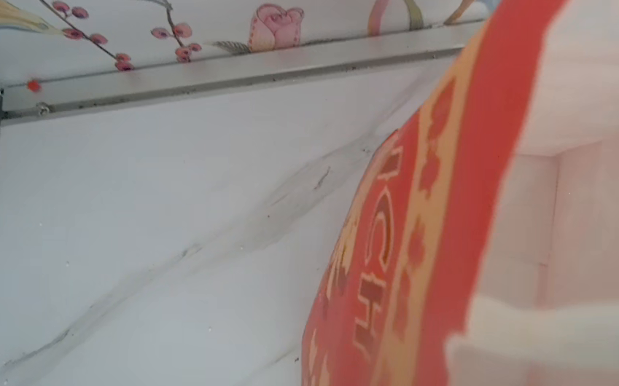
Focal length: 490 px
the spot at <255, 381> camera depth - 362 millimetres
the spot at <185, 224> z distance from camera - 400 millimetres
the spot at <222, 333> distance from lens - 374 millimetres
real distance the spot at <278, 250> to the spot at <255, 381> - 87 millimetres
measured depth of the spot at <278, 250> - 383 millimetres
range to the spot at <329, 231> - 382 millimetres
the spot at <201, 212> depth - 401 millimetres
